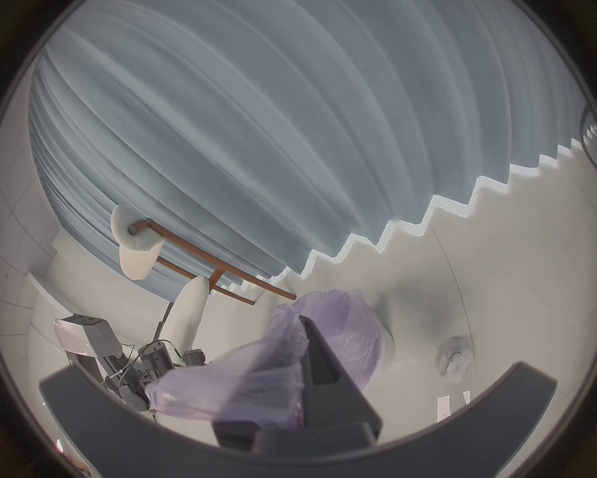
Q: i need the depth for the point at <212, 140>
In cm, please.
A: 35.2 cm
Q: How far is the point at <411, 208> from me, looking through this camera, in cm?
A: 44.4 cm
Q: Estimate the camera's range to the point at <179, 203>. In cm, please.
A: 54.9 cm
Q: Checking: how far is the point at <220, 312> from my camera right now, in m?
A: 1.137 m
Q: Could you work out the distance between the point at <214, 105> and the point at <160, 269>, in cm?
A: 157.8 cm
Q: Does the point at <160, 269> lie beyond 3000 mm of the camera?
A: No
